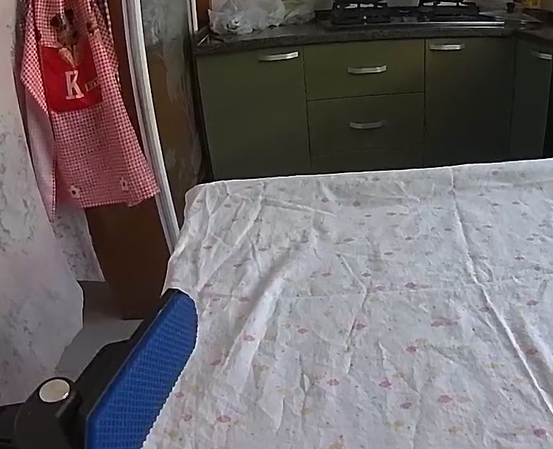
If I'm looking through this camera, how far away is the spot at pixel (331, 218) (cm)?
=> 56.6 centimetres
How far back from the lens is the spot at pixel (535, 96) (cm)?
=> 146.4 centimetres
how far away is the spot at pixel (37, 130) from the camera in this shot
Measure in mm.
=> 1049 millimetres
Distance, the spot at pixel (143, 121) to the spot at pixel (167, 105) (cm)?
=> 24.9 centimetres
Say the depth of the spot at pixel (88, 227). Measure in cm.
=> 128.4 centimetres
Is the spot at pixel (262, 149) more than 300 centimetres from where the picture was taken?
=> no
